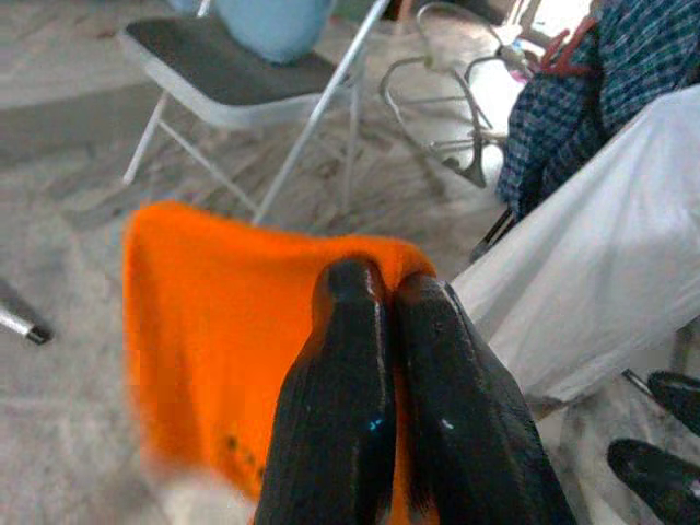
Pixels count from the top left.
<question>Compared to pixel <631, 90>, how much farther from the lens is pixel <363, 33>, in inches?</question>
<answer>The gap is 12.8 in.</answer>
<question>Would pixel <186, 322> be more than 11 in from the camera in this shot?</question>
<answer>nope</answer>
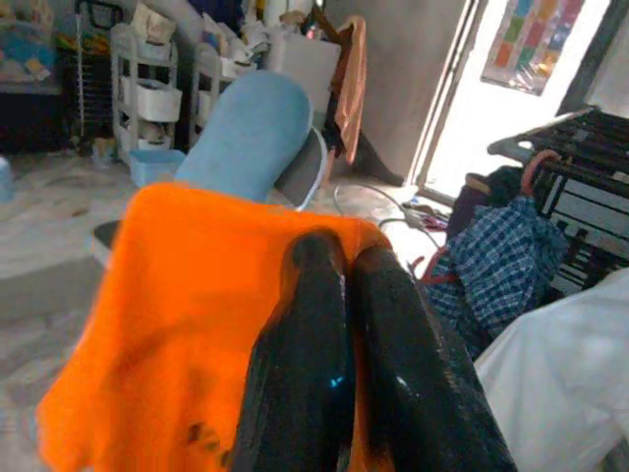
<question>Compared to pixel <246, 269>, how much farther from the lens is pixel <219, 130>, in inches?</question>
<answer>The gap is 35.5 in.</answer>
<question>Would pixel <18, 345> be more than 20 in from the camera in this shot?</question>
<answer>yep</answer>
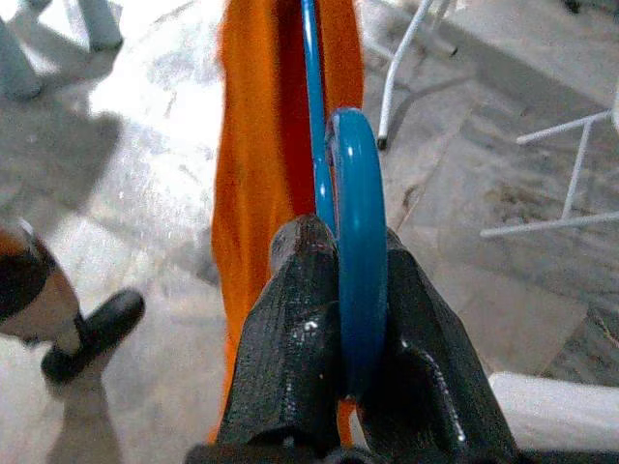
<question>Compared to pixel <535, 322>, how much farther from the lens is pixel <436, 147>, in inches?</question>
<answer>The gap is 7.6 in.</answer>
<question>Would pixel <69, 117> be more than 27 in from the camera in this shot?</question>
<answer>yep</answer>
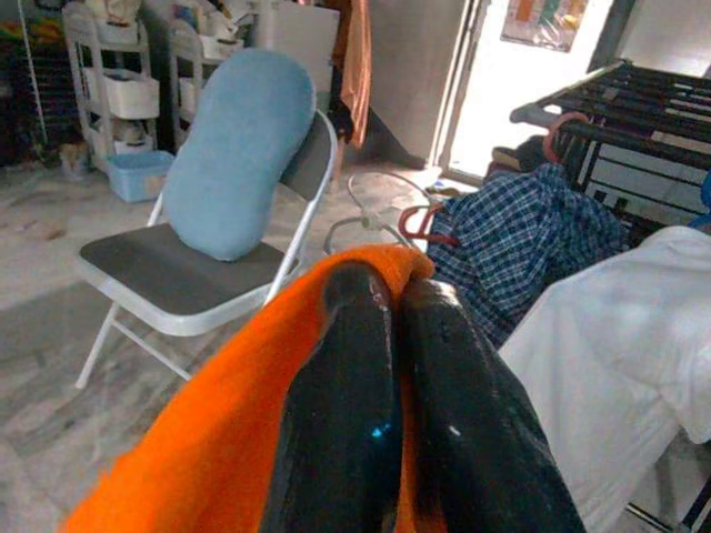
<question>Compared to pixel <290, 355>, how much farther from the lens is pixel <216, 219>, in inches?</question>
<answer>The gap is 34.4 in.</answer>
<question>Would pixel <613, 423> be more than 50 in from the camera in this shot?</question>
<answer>nope</answer>
